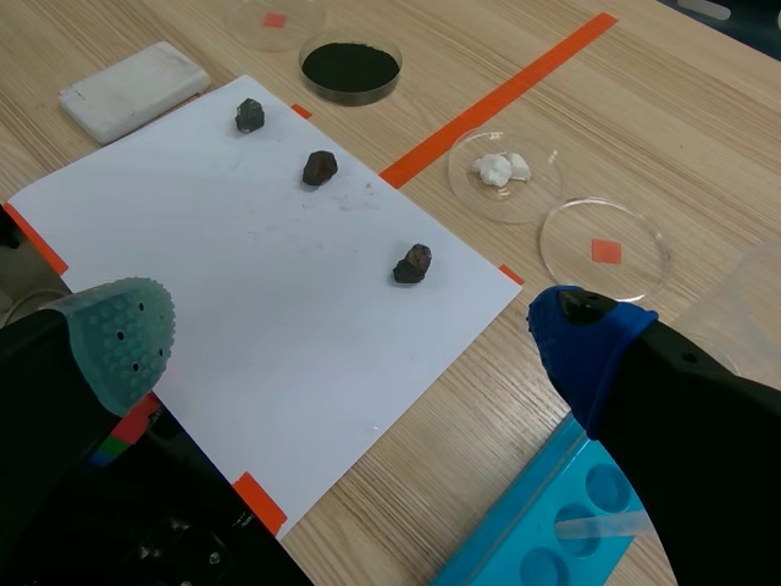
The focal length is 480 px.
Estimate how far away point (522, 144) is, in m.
0.387
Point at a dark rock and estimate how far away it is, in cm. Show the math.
Pixel: (321, 167)
Edge pixels: (304, 169), (337, 169)
Apparent size = 337 - 304 = 33 px
True size ≈ 2.4 cm
Depth = focal length × true size / apparent size = 480 × 2.4 / 33 = 34.9 cm
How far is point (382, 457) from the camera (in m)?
0.266
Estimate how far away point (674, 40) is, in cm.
46.9
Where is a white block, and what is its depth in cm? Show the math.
Pixel: (112, 103)
Edge pixels: (77, 120), (193, 62)
Apparent size = √((193 - 77)² + (120 - 62)²) = 130 px
True size ≈ 10.0 cm
Depth = focal length × true size / apparent size = 480 × 10.0 / 130 = 36.9 cm
